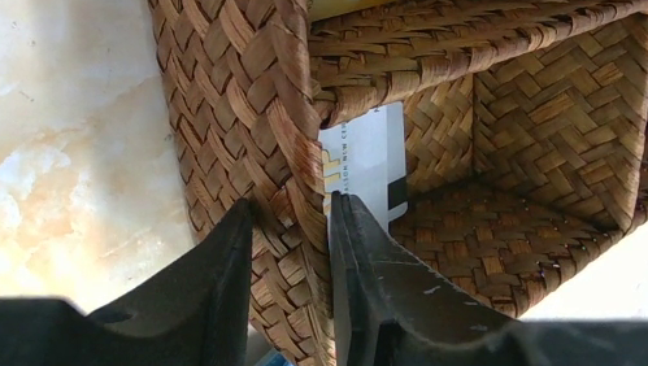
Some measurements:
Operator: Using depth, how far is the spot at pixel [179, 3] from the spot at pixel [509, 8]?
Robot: 11.3 cm
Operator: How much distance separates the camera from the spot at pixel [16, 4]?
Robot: 14.1 cm
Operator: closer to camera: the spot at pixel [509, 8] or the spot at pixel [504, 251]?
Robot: the spot at pixel [509, 8]
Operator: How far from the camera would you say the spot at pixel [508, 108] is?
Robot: 26.0 cm
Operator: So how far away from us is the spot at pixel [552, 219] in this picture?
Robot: 24.6 cm
